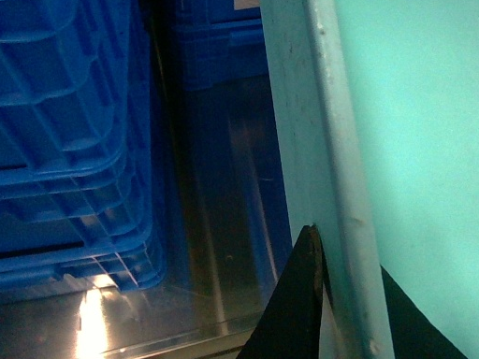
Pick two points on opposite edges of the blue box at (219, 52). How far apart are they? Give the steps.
True size ≈ 10.4 cm
Edges: (215, 24), (223, 80)
Apparent size = sqrt((223 - 215)^2 + (80 - 24)^2) = 57 px
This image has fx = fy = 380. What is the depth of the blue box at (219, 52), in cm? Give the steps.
Depth = focal length * true size / apparent size = 380 * 10.4 / 57 = 69.3 cm
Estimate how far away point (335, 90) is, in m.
0.063
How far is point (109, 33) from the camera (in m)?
0.342
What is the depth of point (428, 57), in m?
0.164
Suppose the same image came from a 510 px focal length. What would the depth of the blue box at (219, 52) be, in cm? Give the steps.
Depth = focal length * true size / apparent size = 510 * 10.4 / 57 = 93.1 cm
